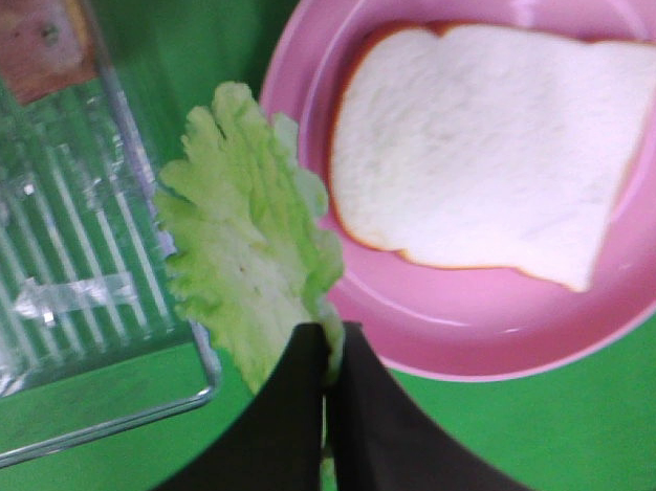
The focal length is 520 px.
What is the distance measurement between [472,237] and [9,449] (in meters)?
0.21

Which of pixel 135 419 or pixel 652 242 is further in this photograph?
pixel 652 242

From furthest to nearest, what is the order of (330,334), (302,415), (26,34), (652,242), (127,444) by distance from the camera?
(127,444) → (652,242) → (26,34) → (330,334) → (302,415)

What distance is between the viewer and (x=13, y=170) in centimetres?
22.5

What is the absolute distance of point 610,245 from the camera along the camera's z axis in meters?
0.25

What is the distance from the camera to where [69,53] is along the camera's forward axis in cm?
20.9

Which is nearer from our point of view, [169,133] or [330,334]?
[330,334]

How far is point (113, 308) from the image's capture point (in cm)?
24.9

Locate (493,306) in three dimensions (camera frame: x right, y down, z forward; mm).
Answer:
(82, 30, 259)

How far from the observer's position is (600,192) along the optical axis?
22.3 centimetres

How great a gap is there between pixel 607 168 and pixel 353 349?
0.17 metres

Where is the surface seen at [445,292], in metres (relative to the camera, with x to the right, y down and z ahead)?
(0.058, 0.023, 0.256)

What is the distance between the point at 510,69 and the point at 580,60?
0.092 feet

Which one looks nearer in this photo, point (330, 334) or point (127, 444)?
point (330, 334)

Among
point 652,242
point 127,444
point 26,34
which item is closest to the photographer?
point 26,34

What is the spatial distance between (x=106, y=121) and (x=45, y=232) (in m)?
0.06

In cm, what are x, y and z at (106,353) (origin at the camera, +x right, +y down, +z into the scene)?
(-10.8, 5.3, 25.6)

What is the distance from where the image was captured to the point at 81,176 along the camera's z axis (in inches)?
8.98

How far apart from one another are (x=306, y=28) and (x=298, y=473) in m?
0.17

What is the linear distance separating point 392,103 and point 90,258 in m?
0.15

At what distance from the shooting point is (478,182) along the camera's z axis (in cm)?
21.8

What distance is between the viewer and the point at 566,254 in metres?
0.23

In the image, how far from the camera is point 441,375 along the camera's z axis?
24.2 centimetres
